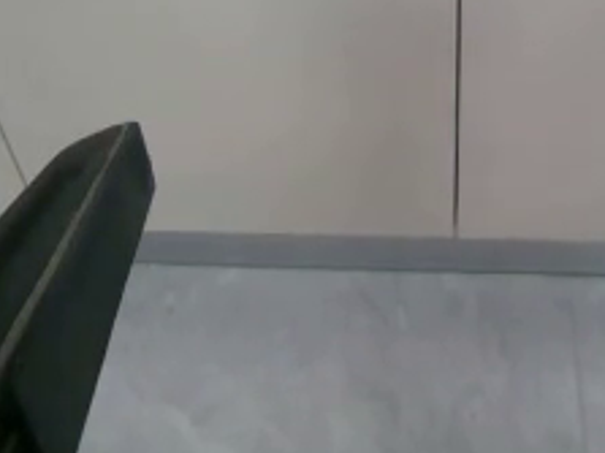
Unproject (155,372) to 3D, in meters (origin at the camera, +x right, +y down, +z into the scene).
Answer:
(-0.151, 0.153, 0.964)

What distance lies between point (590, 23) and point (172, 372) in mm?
561

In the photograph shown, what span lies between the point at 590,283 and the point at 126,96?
0.542 m

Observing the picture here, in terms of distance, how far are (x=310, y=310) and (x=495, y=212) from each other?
0.255m

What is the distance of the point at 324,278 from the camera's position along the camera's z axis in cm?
102.5

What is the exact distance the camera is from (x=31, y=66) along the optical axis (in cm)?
78.3

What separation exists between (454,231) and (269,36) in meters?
0.285

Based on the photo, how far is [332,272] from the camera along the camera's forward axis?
40.53 inches

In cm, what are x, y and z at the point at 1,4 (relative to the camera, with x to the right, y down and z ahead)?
(-24.0, -18.0, 73.6)

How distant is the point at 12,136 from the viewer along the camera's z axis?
853 mm

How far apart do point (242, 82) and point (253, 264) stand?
0.327 m

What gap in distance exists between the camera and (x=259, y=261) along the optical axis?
104.2 cm

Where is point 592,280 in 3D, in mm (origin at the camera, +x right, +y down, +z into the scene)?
(329, 61, 974)

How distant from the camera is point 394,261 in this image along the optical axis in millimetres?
1013

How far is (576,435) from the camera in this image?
85.0 centimetres

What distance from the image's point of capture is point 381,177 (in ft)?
2.730

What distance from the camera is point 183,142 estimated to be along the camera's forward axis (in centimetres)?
82.8

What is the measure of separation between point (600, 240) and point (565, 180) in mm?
101
